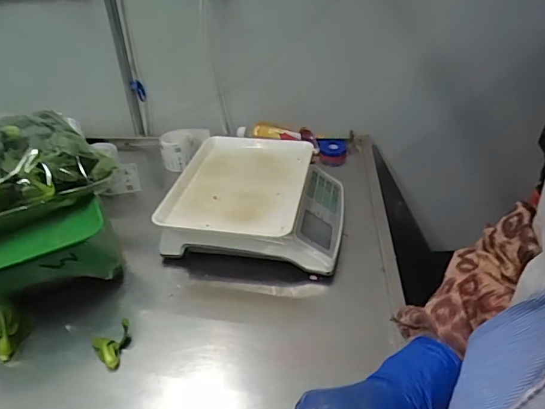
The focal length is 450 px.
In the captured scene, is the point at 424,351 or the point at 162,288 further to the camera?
the point at 162,288

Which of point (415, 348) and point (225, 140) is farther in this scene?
point (225, 140)

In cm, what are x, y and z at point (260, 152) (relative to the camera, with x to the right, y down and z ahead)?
(-2.2, -9.6, 82.8)

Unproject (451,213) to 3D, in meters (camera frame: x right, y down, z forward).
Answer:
(0.421, 0.022, 1.052)

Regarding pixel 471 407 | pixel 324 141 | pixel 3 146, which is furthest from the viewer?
pixel 324 141

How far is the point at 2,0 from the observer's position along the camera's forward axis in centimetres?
95.7

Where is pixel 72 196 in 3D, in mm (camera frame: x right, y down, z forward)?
(-293, -12, 652)

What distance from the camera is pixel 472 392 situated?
0.893 feet

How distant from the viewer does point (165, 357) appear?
0.58m

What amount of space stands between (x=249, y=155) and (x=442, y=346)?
1.787 feet

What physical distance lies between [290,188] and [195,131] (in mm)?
323

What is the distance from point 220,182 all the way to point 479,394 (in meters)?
0.55

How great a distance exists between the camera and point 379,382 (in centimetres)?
33.8

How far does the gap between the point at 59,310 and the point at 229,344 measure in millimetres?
269

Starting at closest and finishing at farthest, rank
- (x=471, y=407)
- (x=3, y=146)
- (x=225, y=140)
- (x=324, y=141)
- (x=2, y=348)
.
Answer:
(x=471, y=407)
(x=2, y=348)
(x=3, y=146)
(x=225, y=140)
(x=324, y=141)

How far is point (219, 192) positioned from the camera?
0.72m

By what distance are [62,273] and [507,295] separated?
0.57 metres

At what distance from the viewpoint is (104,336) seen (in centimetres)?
60.8

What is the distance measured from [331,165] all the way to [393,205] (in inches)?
8.18

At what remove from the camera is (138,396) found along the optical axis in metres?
0.53

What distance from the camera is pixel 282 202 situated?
703mm

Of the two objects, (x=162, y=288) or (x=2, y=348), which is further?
(x=162, y=288)

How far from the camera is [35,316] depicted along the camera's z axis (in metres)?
0.65
